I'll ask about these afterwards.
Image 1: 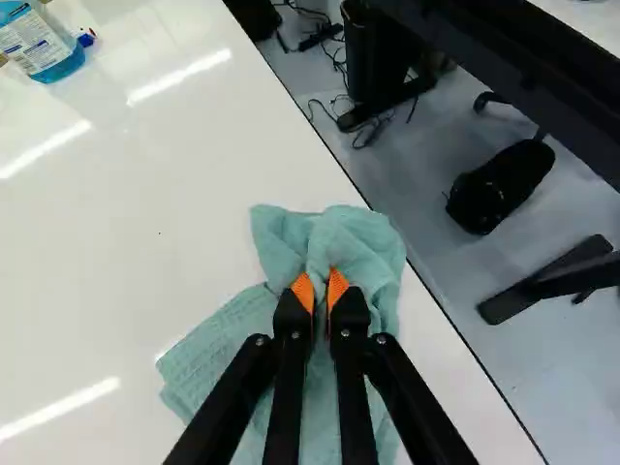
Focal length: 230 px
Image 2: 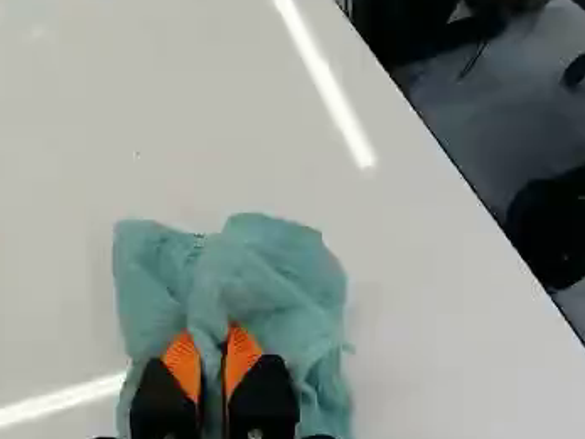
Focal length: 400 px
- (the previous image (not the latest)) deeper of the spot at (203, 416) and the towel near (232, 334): the towel near (232, 334)
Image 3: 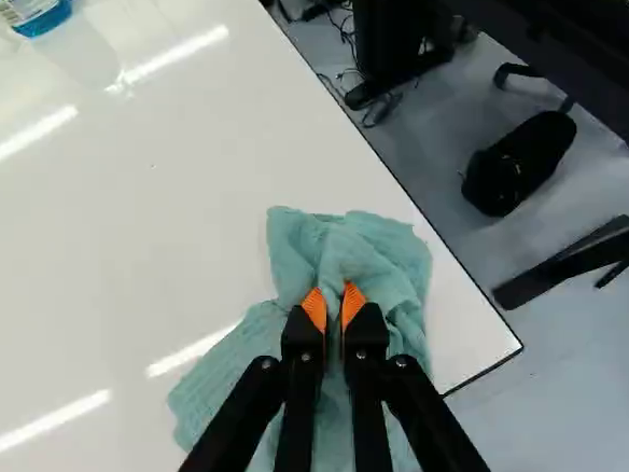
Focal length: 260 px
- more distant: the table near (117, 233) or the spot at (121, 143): the spot at (121, 143)
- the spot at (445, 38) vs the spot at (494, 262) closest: the spot at (494, 262)
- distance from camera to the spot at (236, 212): 264 mm
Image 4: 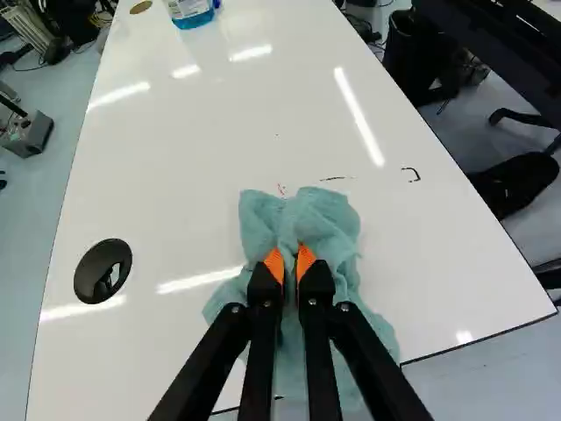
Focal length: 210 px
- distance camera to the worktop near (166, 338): 237 mm
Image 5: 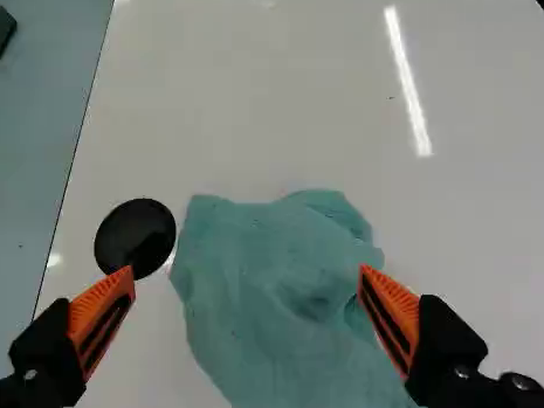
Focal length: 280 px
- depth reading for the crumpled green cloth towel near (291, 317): 190 mm
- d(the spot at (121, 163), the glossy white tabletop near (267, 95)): 192 mm
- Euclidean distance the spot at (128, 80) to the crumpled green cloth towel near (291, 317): 368 mm
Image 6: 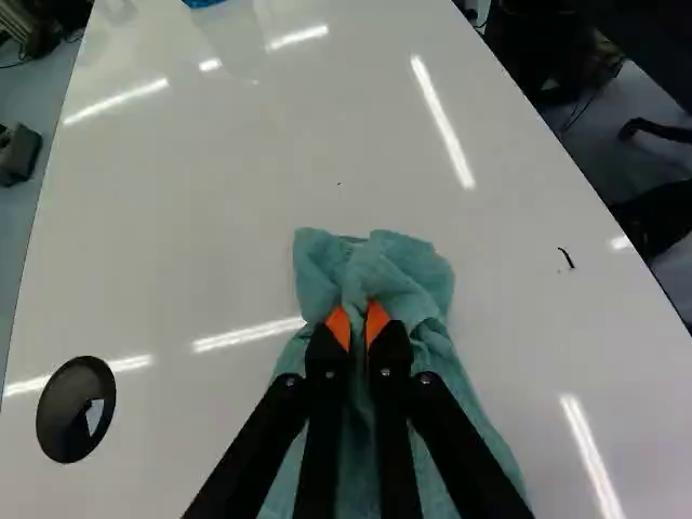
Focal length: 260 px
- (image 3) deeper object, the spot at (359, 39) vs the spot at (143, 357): the spot at (359, 39)
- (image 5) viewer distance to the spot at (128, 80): 365 mm
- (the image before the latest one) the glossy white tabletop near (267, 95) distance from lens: 341 mm
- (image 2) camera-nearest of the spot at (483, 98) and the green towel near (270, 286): the green towel near (270, 286)
